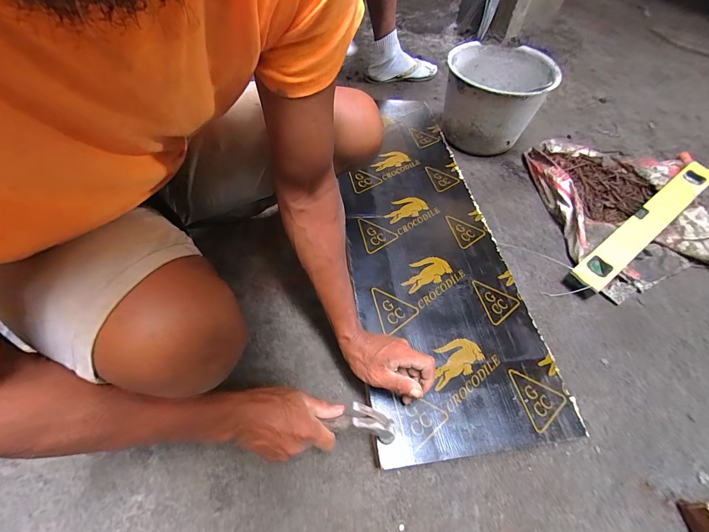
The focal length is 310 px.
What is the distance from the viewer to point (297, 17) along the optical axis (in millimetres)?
249

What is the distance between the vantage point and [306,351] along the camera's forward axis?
1.836 feet

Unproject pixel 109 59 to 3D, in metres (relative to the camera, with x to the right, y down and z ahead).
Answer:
(-0.140, -0.118, 0.179)

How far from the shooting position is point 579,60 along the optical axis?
1.139 metres

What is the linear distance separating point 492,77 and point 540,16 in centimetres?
61.3

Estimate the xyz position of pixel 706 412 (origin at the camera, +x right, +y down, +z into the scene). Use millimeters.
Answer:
(581, 242, 520)

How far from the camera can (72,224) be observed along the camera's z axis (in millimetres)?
259

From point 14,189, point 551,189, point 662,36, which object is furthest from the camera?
point 662,36

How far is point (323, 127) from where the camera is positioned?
13.31 inches

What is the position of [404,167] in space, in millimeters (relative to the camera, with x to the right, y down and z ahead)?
(124, -243, 777)

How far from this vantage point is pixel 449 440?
1.468ft

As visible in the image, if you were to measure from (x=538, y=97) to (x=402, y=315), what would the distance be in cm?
60.2

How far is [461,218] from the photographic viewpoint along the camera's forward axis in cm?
70.9

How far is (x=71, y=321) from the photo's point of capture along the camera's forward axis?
0.798 feet

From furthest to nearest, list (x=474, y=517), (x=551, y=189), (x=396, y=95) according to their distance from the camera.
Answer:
(x=396, y=95)
(x=551, y=189)
(x=474, y=517)

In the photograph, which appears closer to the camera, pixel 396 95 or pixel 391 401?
pixel 391 401

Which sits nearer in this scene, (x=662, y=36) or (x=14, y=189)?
(x=14, y=189)

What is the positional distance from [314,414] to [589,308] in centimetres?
56.6

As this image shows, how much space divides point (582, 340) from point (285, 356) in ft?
1.804

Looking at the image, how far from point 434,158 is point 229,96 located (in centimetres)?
61.9

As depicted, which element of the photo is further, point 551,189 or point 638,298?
point 551,189

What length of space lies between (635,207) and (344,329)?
0.755 m

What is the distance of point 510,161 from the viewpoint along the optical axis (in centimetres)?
85.6
